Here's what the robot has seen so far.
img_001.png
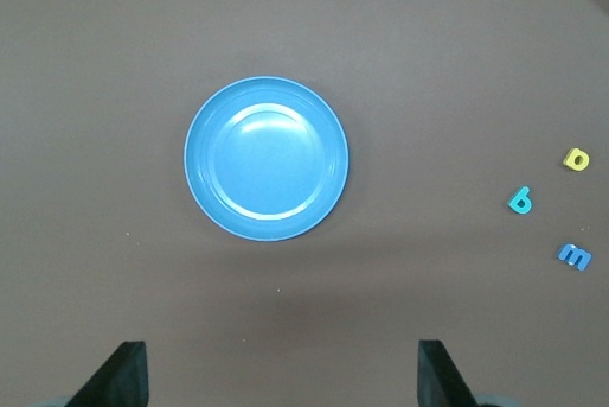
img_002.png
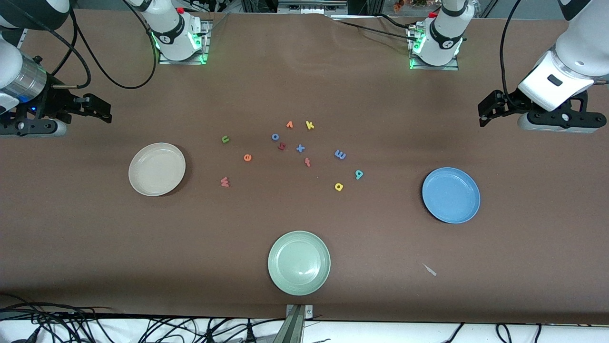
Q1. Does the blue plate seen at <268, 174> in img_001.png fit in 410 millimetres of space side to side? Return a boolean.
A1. true

